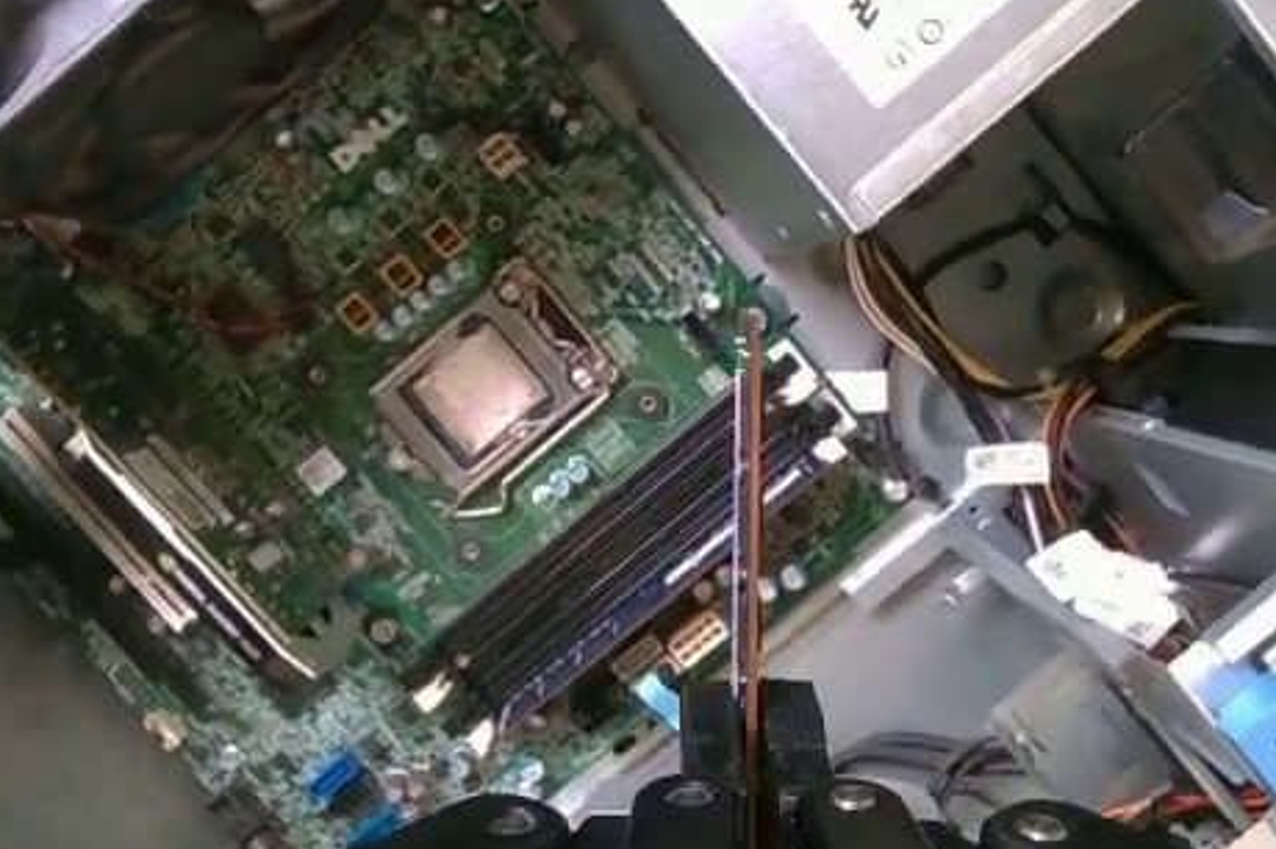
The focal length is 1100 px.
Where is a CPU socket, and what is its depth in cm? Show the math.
Location: (511, 373)
Endpoints: (417, 460), (572, 317)
Size in the image = √((572 − 417)² + (460 − 317)²) = 211 px
Real size ≈ 6.7 cm
Distance = focal length × real size / size in the image = 1100 × 6.7 / 211 = 34.9 cm
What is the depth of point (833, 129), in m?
0.208
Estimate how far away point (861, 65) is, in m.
0.207
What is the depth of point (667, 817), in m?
0.114
